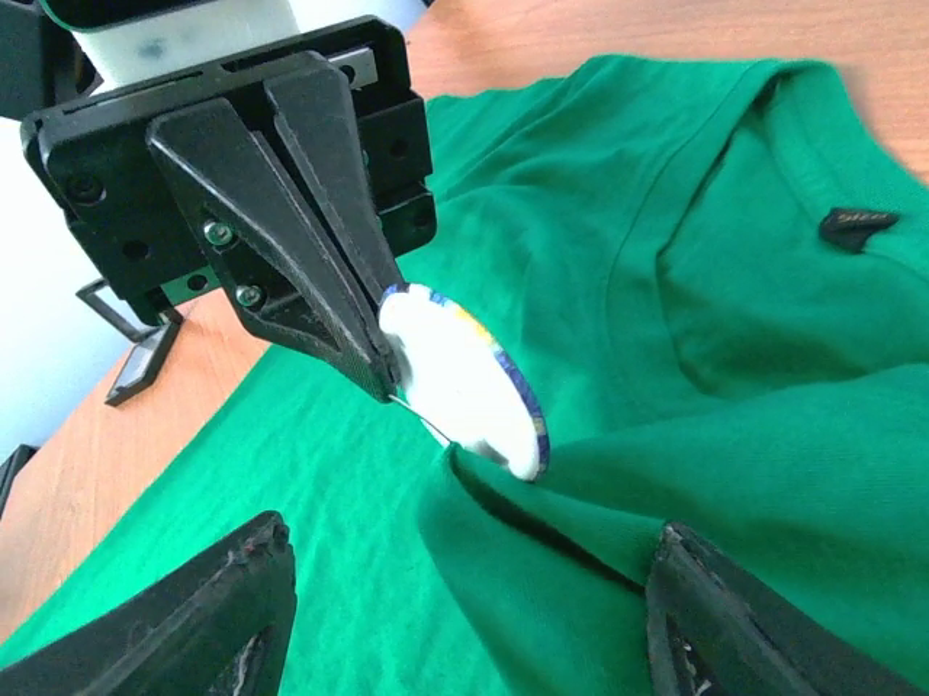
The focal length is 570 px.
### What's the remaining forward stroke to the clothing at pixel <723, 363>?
approx. 2.8 in

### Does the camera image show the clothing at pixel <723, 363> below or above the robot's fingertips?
above

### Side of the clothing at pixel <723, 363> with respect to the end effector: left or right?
right

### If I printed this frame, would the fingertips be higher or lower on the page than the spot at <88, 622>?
higher

